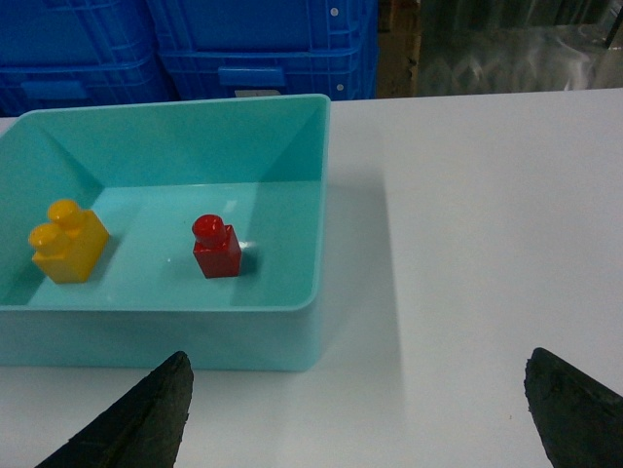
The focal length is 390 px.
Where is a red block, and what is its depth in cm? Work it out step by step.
Location: (217, 251)
Edge pixels: (194, 247), (239, 244)
Size in pixels = sqrt((239 - 194)^2 + (247 - 244)^2) = 45 px
True size: about 3.8 cm
Distance = focal length * true size / size in pixels = 390 * 3.8 / 45 = 32.9 cm
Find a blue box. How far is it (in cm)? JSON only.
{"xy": [63, 33], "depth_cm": 57.5}
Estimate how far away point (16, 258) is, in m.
0.367
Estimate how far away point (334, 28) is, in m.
0.538
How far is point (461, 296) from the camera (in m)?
0.324
